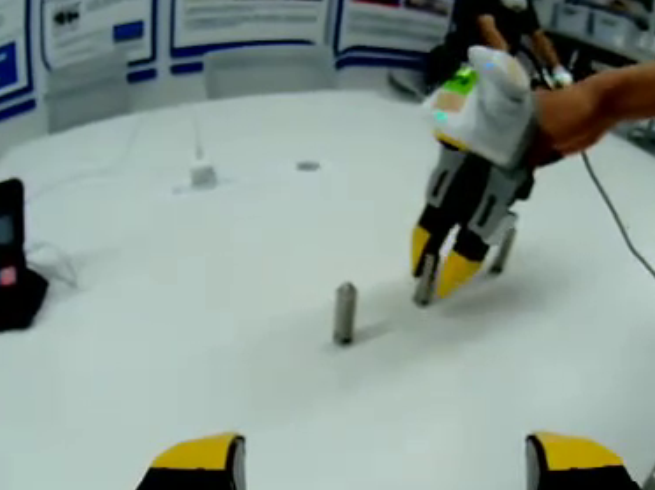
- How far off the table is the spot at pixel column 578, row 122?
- 194 mm
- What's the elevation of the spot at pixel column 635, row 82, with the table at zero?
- 245 mm
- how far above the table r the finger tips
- 120 mm
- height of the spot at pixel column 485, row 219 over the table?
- 104 mm
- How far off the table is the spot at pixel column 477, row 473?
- 0 mm
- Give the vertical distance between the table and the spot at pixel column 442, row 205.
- 94 mm
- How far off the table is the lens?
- 235 mm
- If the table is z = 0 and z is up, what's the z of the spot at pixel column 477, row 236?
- 88 mm
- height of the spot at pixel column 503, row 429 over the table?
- 0 mm
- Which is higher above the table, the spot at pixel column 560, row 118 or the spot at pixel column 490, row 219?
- the spot at pixel column 560, row 118
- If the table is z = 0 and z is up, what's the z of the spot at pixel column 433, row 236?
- 68 mm
